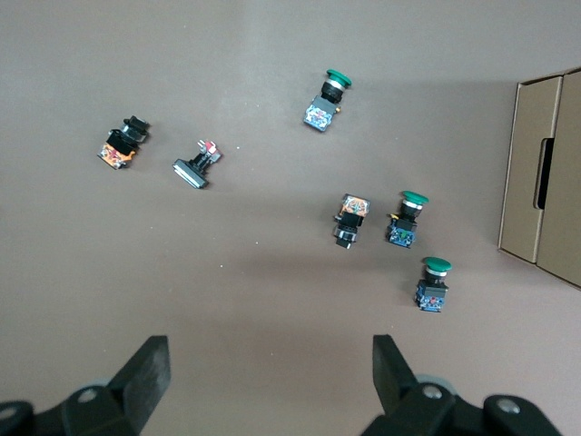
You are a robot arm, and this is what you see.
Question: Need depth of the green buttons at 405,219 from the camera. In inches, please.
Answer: 20 in

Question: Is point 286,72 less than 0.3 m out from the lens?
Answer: no

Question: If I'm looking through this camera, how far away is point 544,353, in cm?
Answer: 57 cm

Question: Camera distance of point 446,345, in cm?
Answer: 57 cm

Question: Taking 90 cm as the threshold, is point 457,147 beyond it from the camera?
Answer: no

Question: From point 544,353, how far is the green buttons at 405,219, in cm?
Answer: 34 cm

